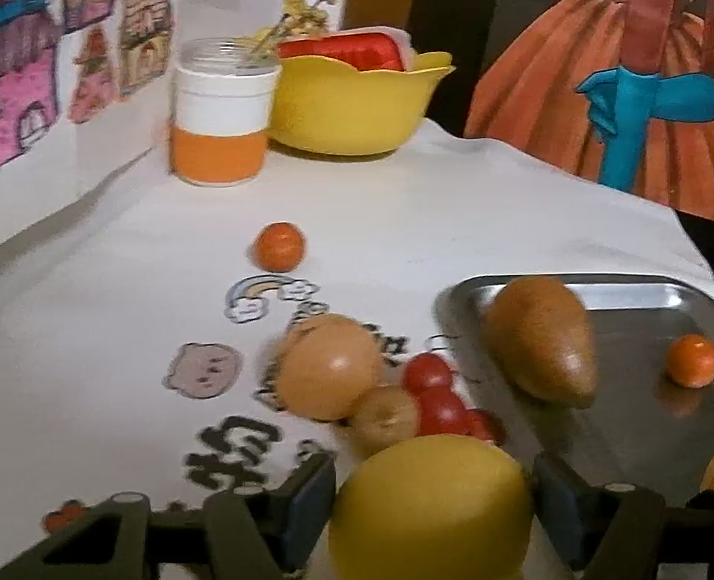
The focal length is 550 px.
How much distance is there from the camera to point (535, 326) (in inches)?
9.56

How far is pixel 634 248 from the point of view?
0.45 metres

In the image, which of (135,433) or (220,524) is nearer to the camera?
(220,524)

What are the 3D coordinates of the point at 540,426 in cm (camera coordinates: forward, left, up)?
(24.0, -8.5, -6.3)

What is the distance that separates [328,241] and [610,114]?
0.65 m

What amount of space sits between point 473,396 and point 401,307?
0.08 m

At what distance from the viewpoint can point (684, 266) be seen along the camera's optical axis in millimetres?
439

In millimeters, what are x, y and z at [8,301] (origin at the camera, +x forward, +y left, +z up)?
(263, 197, -2)

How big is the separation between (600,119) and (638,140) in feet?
0.26

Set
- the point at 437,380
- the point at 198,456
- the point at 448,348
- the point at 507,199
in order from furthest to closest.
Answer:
the point at 507,199, the point at 448,348, the point at 437,380, the point at 198,456

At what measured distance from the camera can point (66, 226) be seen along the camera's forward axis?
0.32 m

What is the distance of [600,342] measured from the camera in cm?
30.4

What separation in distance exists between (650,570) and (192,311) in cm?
26.0

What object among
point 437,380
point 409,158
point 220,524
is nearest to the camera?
point 220,524

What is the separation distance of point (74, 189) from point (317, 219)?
6.97 inches

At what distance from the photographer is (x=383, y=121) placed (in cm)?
47.7

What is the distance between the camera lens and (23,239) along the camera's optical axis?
10.93 inches

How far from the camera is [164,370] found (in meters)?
0.24

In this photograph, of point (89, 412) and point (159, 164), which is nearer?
point (89, 412)

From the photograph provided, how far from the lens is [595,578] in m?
0.06

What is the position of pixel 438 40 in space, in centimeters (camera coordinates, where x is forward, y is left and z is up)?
(79.2, -11.6, 39.4)

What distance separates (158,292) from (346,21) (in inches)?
17.87

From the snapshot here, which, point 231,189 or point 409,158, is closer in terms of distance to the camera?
point 231,189
